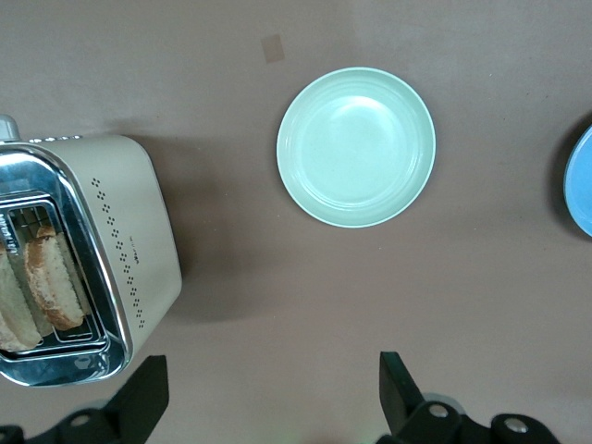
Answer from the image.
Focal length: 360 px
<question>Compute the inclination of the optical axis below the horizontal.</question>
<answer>73°</answer>
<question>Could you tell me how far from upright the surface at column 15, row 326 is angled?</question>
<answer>7°</answer>
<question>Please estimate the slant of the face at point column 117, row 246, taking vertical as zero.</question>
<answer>3°</answer>
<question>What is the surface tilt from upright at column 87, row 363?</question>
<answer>87°</answer>
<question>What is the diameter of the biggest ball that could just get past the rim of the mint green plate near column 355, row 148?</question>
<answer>183 mm</answer>
